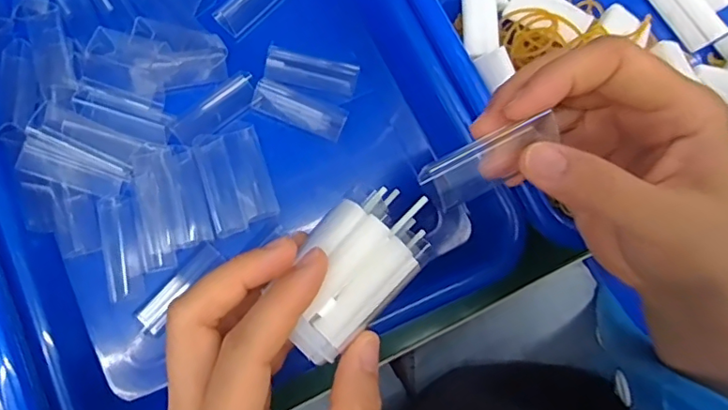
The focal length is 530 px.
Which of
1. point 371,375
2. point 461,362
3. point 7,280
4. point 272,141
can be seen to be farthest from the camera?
point 461,362

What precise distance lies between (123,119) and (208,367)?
0.16m

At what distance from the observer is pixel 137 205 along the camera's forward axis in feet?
0.90

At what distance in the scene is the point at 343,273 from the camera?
20.2cm

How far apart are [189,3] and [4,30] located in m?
0.11

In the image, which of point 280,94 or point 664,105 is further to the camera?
point 280,94

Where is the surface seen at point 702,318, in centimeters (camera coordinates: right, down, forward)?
(14.2, 4.7, 25.8)

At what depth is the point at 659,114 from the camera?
21.5 centimetres

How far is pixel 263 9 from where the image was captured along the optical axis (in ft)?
1.03

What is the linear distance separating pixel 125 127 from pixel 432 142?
0.17 meters

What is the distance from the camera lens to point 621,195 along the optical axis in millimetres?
203

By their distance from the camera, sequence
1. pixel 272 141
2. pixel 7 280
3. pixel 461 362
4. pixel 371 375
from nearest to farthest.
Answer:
pixel 371 375, pixel 7 280, pixel 272 141, pixel 461 362

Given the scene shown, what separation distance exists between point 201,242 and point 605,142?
19.8 cm

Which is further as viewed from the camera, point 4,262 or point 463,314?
point 463,314

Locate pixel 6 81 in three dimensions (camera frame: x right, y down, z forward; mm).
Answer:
(-195, -67, 260)

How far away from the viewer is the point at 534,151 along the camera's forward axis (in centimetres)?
20.8

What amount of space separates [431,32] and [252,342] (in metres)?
0.20

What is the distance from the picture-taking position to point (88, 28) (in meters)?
0.28

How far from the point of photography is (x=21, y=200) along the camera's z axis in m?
0.25

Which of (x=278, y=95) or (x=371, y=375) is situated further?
(x=278, y=95)

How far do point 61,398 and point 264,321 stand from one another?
13.0 centimetres

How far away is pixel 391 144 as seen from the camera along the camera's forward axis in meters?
0.31

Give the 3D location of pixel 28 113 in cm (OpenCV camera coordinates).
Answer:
(-18.0, -4.9, 25.8)
